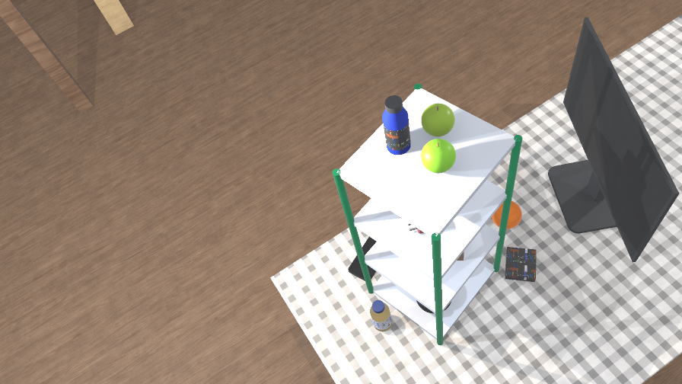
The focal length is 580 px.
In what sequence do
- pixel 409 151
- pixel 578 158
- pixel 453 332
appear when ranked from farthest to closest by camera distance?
pixel 578 158 > pixel 453 332 > pixel 409 151

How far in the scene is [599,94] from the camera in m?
1.411

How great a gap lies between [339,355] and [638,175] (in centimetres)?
82.9

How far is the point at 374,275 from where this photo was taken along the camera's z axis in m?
1.602

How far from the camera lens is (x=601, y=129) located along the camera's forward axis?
143.7 cm

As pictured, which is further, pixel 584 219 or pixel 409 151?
pixel 584 219

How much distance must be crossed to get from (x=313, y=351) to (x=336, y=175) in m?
1.228

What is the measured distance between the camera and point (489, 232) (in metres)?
1.393

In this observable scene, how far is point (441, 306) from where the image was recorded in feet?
4.098

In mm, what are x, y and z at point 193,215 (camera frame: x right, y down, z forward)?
(-642, 101, 2545)

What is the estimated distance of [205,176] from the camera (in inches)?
104.24

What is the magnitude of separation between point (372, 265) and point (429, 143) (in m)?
0.458

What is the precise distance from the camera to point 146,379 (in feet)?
7.181

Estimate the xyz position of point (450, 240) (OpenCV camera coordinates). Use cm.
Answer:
(22.2, 9.8, 119.0)

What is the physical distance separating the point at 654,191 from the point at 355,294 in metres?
0.768

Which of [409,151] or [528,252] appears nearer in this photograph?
[409,151]

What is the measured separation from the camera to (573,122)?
1.623 meters

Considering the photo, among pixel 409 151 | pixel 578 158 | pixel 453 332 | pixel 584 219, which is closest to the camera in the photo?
pixel 409 151

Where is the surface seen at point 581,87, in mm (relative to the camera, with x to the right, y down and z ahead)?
(624, -271, 1514)

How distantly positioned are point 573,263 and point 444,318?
1.226 ft

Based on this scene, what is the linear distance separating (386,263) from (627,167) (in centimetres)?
59.3

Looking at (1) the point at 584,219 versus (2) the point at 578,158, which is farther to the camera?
(2) the point at 578,158

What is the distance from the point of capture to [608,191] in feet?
4.813
